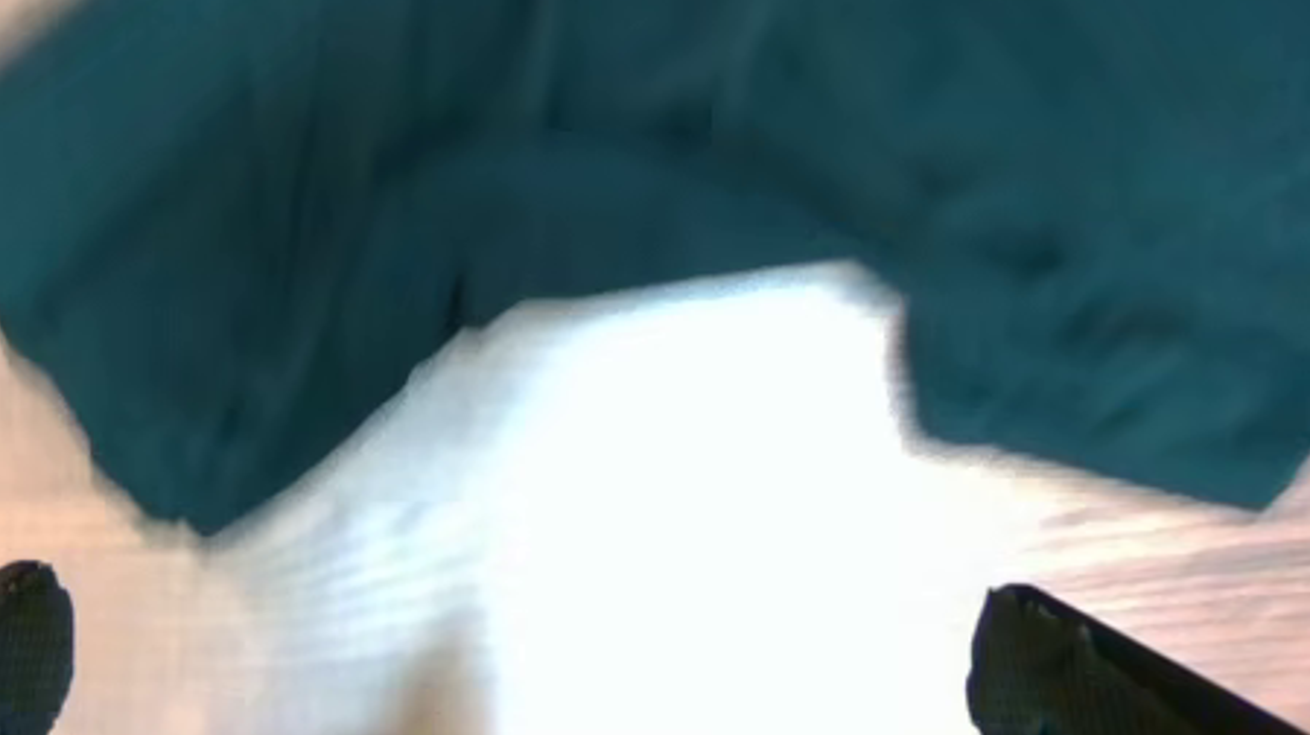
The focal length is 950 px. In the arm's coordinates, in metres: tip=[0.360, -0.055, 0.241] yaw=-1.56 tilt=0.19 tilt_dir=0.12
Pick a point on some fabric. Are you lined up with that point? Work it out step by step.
Fabric: at (657, 18)
Going straight down, the gripper lands at: (542, 208)
Gap right in the image ≈ 0.036 m
Gap up in the image ≈ 0.061 m
Image right, in the arm's axes = (cos(yaw), sin(yaw)) = (cos(-1.56), sin(-1.56)) = (0.011, -1.000)
Image up, in the arm's axes = (-sin(yaw), cos(yaw)) = (1.000, 0.011)
Move = gap right × image right + gap up × image up = 0.036 × (0.011, -1.000) + 0.061 × (1.000, 0.011) = (0.061, -0.035) m
Goal = tip + move = (0.360, -0.055) + (0.061, -0.035) = (0.421, -0.090) m
Length of the move = √(0.061² + (-0.035)²) = 0.070 m
Lined up (within 0.02 m)? 0.070 ≥ 0.02, so no
